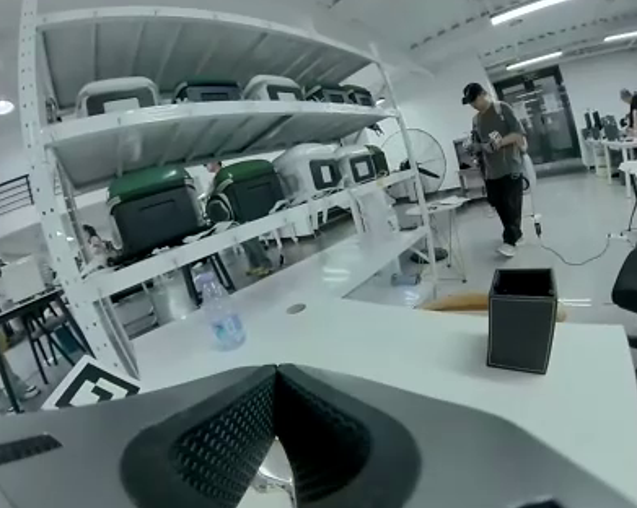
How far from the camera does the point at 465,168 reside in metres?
4.121

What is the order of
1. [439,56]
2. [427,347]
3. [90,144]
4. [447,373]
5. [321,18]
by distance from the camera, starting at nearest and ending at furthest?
[447,373]
[427,347]
[90,144]
[321,18]
[439,56]

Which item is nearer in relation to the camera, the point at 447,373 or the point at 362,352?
the point at 447,373

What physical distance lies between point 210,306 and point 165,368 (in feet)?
0.787

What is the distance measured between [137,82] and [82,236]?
68.1cm

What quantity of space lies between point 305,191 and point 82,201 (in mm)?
5355

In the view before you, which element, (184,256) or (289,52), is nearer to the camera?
(184,256)

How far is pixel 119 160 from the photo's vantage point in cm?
74.8

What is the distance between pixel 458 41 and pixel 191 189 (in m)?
4.470

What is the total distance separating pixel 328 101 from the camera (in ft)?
4.034

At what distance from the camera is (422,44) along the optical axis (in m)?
3.066

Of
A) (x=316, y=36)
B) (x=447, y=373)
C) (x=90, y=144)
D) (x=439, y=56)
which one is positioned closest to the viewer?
(x=447, y=373)

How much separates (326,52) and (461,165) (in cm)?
395.8

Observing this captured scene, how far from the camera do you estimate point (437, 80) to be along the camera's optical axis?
3.887m

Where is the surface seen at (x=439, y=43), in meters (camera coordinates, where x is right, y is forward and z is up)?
(1.977, 2.951, 3.182)

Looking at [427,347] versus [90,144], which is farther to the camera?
[90,144]

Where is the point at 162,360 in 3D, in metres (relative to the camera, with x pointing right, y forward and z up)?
(-0.462, 0.621, -0.331)

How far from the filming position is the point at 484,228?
2.940 meters

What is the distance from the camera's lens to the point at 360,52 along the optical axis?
4.347 feet

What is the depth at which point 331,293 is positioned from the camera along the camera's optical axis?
1048 millimetres

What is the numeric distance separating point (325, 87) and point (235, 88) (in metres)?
0.570

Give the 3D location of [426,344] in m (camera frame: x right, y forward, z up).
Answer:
(0.192, 0.416, -0.159)

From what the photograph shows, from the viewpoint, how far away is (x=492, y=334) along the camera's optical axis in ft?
0.971
